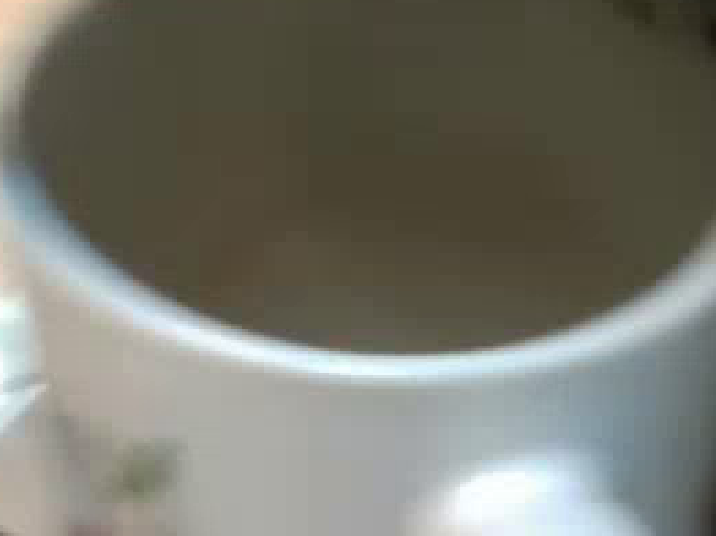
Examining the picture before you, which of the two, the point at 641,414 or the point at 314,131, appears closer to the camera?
the point at 641,414

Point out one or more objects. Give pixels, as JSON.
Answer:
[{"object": "mug", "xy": [341, 357]}]

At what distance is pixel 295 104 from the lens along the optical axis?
0.642ft

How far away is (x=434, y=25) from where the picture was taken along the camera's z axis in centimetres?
19.0

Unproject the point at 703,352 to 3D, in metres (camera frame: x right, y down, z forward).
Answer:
(0.035, 0.008, 0.165)

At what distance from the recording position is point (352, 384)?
14.9 cm

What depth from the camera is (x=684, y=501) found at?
7.22 inches

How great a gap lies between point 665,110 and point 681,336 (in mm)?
28

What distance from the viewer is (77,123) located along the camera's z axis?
0.593 ft

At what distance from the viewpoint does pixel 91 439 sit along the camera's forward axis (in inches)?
6.73

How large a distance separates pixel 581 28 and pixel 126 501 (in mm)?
70

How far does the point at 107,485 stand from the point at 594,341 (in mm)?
54

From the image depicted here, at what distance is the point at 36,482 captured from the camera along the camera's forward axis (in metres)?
0.25

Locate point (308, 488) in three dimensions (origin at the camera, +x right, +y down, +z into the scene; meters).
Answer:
(-0.005, 0.021, 0.158)

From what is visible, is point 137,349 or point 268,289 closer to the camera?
point 137,349

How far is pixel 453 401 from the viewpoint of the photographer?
152mm

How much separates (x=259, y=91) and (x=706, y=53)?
0.05 m
